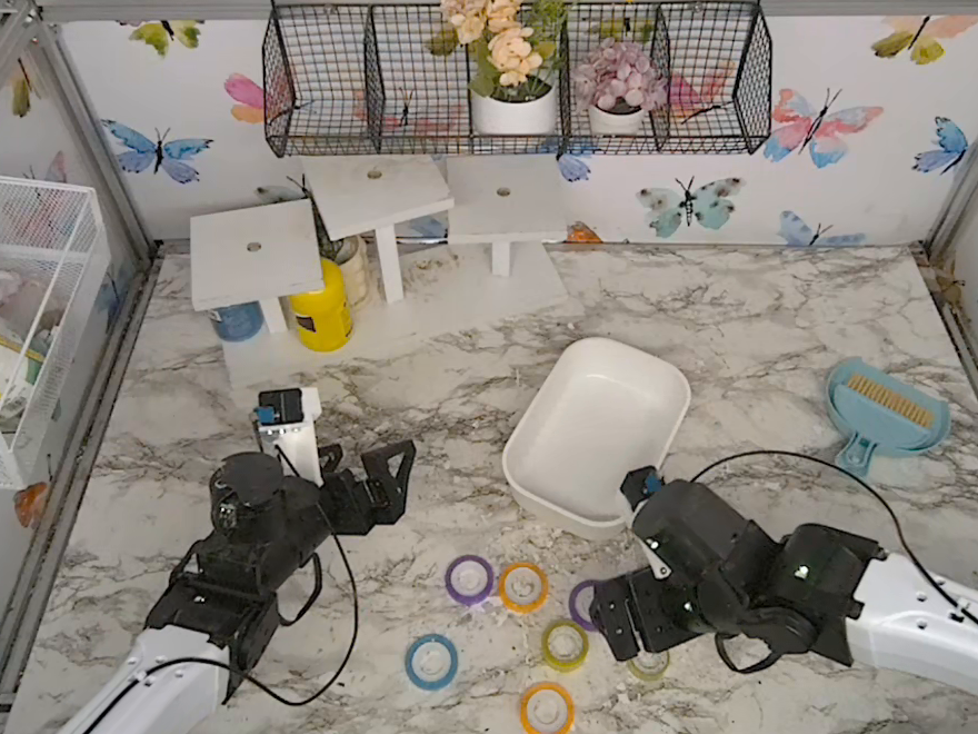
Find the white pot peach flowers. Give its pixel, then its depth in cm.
(508, 36), 82.0 cm
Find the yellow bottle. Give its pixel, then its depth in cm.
(321, 320), 104.0 cm
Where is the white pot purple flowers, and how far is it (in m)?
(620, 81), 0.889 m
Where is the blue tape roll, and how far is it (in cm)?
(411, 673), 85.0 cm
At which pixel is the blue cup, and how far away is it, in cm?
(242, 321), 107.7 cm
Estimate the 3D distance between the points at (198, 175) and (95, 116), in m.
0.150
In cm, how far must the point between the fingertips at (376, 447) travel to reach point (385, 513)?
10.1
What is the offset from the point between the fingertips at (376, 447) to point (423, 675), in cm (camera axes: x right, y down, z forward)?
4.8, 23.3, 0.7
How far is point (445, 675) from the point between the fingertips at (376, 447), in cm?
24.2
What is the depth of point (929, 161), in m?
1.166
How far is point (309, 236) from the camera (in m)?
1.030
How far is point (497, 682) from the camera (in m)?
0.850
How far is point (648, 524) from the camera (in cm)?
63.6
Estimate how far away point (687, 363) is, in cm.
110.6
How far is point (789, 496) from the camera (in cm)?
98.5
